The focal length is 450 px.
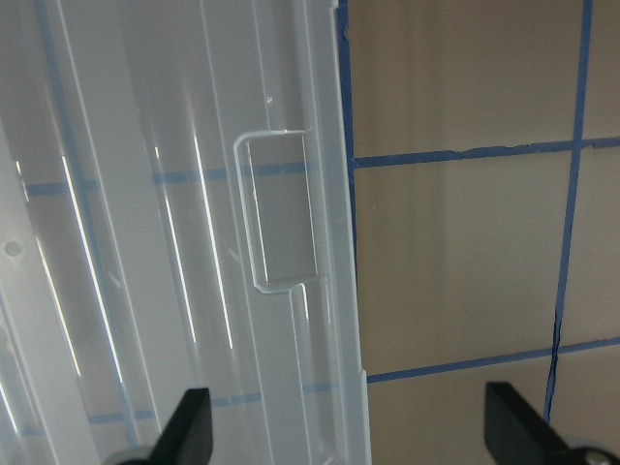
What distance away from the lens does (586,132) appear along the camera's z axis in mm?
455

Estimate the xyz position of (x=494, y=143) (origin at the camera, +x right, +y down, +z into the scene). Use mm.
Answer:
(179, -87, 442)

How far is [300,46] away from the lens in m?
0.390

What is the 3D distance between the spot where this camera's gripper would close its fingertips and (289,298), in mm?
295

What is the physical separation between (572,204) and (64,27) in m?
0.505

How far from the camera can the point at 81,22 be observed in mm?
358

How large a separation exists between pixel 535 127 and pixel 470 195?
91mm

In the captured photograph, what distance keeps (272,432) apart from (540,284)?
1.103ft

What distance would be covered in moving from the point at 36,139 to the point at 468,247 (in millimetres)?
415

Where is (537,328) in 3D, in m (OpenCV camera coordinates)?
(0.256, 0.110, 0.512)

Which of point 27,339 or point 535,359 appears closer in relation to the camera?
point 27,339

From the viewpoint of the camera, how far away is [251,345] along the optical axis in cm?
46.1

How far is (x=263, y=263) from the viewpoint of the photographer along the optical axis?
438mm

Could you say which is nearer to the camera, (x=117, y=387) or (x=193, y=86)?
(x=193, y=86)

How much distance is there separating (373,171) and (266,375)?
0.237 m

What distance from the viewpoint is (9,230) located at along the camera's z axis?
391 millimetres

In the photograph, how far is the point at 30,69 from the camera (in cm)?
36.1

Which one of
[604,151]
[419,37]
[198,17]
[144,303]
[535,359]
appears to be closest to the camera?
[198,17]

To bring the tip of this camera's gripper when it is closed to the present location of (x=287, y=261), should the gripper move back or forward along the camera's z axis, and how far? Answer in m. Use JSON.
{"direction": "forward", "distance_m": 0.281}

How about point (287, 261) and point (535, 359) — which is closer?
point (287, 261)

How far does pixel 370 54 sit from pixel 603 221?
1.028ft

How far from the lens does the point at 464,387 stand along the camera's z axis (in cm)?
51.9

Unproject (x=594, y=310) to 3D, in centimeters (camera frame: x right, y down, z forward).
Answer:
(32.6, 9.0, 51.8)

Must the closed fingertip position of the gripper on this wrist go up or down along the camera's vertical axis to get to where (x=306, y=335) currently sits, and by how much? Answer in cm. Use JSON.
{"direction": "down", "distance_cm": 4.9}

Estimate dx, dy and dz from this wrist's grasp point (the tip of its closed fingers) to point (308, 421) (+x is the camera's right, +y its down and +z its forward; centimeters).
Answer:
(-1.6, 15.2, 33.8)

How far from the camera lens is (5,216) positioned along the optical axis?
0.388m

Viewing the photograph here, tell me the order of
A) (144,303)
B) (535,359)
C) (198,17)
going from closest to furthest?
(198,17)
(144,303)
(535,359)
